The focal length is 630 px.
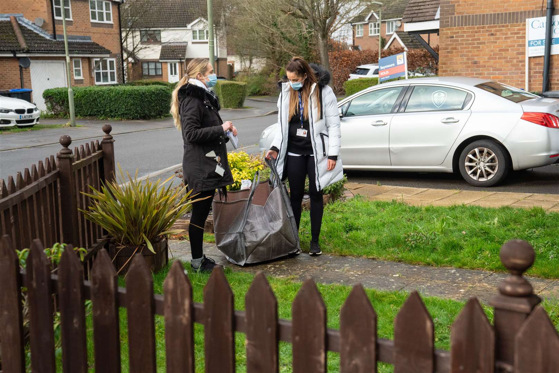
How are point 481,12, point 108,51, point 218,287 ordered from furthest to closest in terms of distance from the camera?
point 108,51, point 481,12, point 218,287

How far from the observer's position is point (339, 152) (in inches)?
215

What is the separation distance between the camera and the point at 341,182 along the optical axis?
765 centimetres

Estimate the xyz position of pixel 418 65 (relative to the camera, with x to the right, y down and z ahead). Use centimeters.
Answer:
(859, -747, 3891)

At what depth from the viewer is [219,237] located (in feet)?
17.4

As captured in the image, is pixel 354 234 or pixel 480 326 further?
pixel 354 234

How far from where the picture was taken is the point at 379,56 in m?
38.4

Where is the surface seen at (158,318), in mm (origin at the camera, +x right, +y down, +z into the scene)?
(-768, 844, 4008)

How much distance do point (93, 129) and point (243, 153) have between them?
15311 mm

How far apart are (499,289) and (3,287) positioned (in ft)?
6.31

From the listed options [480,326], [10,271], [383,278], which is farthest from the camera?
[383,278]

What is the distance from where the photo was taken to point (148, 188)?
473 centimetres

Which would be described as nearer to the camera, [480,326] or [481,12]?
[480,326]

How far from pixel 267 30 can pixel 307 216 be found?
32930 millimetres

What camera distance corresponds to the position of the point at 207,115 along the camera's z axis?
199 inches

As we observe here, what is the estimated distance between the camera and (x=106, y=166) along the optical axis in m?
5.25

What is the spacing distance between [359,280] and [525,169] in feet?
17.3

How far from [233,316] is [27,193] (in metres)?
2.00

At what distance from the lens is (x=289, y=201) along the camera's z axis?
5363 millimetres

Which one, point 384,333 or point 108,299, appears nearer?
point 108,299

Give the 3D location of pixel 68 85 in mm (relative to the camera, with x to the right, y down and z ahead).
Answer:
(-7262, -3494, 21672)

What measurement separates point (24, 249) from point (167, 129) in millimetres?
18730

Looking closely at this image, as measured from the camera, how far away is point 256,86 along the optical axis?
45719 millimetres
